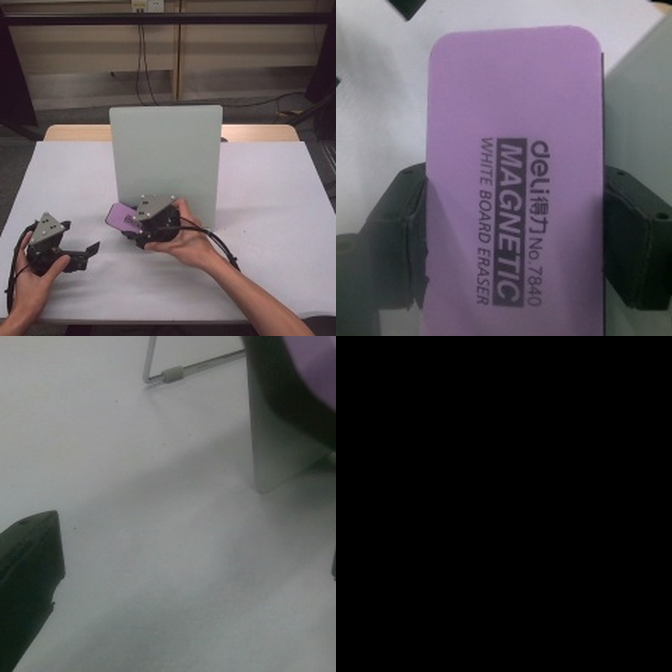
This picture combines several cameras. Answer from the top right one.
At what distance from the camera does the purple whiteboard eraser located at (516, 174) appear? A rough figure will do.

Approx. 82 mm

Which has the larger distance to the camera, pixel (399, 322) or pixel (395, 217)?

Pixel (399, 322)

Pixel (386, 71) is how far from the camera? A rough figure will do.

Approx. 212 mm

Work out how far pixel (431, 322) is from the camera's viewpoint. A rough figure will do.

Approx. 85 mm

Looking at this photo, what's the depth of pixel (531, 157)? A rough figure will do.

Approx. 82 mm

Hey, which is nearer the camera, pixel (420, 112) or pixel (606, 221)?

Pixel (606, 221)

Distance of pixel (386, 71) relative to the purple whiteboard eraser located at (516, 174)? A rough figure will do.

Approx. 168 mm

